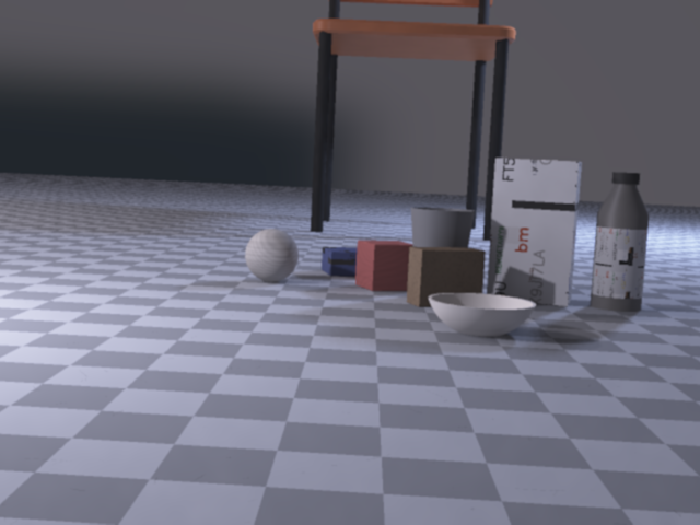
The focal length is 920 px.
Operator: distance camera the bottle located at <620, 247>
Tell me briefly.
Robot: Close to 41.0in.
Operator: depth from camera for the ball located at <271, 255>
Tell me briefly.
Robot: Roughly 43.8in from the viewpoint.
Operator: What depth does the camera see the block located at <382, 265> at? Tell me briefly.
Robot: About 43.6in from the camera.
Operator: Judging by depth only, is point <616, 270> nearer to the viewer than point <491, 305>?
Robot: no
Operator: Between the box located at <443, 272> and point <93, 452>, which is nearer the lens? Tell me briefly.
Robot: Point <93, 452>.
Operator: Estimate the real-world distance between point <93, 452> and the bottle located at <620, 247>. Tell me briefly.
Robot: It comes to 28.9in.
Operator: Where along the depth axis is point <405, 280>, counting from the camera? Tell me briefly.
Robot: Estimated at 44.2in.
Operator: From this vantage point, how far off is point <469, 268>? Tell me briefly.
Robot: Its depth is about 40.0in.
